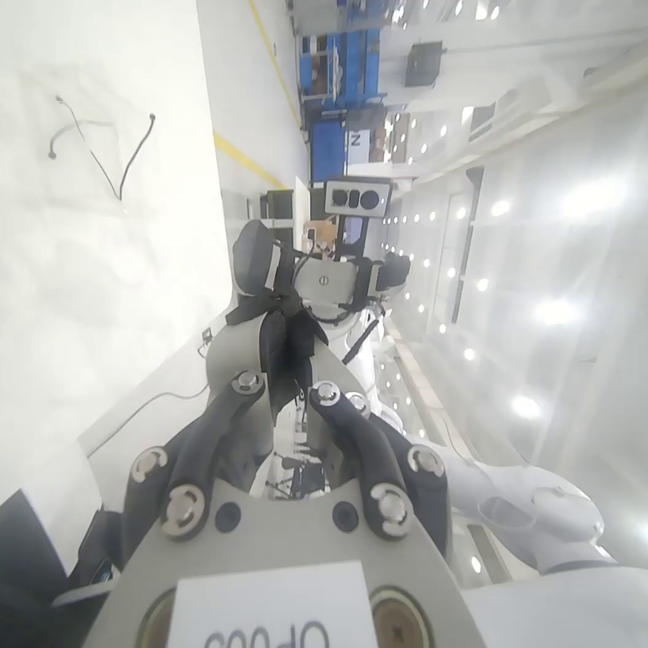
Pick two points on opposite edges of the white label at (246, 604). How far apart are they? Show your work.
True span ≈ 3.3 cm
Edge pixels: (174, 604), (369, 604)
Span in the image = 369 - 174 = 195 px
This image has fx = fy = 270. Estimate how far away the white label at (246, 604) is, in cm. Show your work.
Distance = focal length × true span / span in the image = 270 × 3.3 / 195 = 4.6 cm
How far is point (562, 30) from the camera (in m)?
3.676
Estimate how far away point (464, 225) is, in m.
5.546
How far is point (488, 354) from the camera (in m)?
4.794
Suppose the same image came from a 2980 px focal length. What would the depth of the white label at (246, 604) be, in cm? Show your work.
Distance = focal length × true span / span in the image = 2980 × 3.3 / 195 = 50.4 cm
